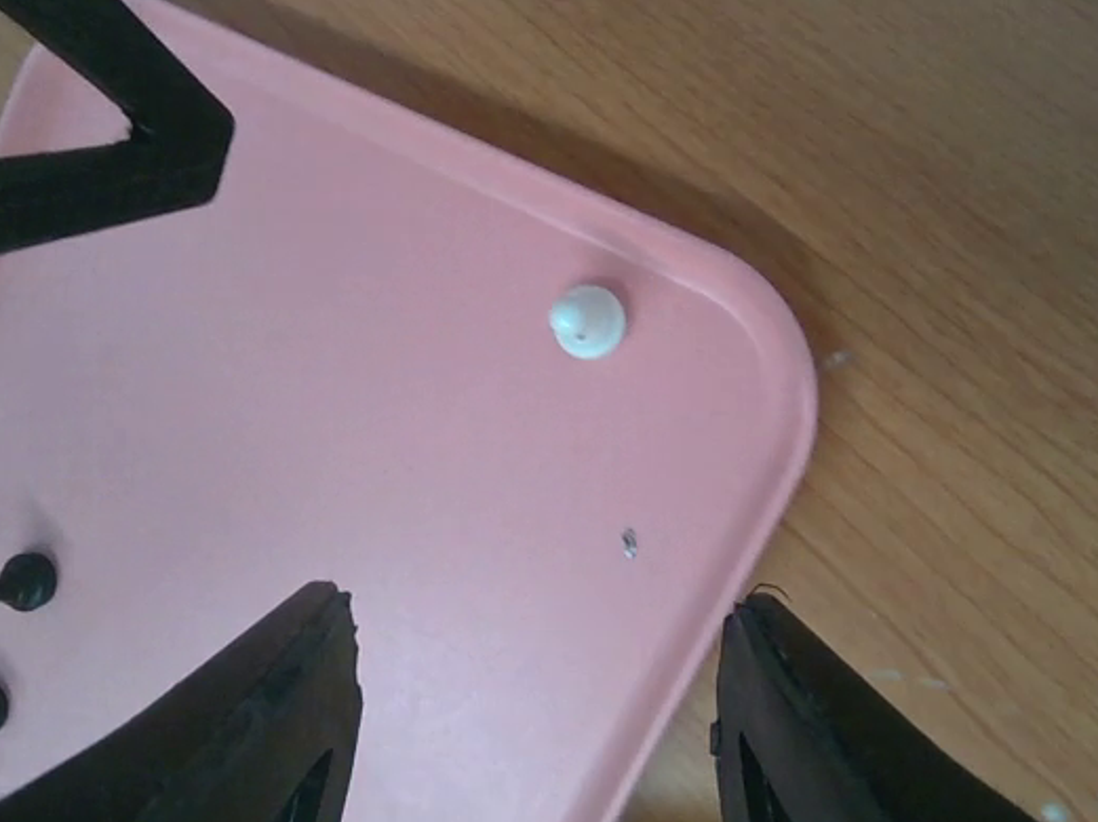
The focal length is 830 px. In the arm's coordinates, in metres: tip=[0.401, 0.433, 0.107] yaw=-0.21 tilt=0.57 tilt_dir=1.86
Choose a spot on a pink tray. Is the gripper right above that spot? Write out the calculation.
Pink tray: at (256, 395)
Going straight down, the gripper lands at: (665, 518)
Error right in the picture: about -0.104 m
Error up in the picture: about 0.026 m
Picture right, in the arm's axes = (cos(yaw), sin(yaw)) = (cos(-0.21), sin(-0.21)) = (0.978, -0.208)
Picture up, in the arm's axes = (-sin(yaw), cos(yaw)) = (0.208, 0.978)
Move = error right * picture right + error up * picture up = -0.104 * (0.978, -0.208) + 0.026 * (0.208, 0.978) = (-0.096, 0.047) m
New position = tip + move = (0.401, 0.433) + (-0.096, 0.047) = (0.305, 0.480) m
Length of the move = sqrt((-0.096)^2 + 0.047^2) = 0.107 m
Lined up (within 0.02 m)? 0.107 >= 0.02, so no
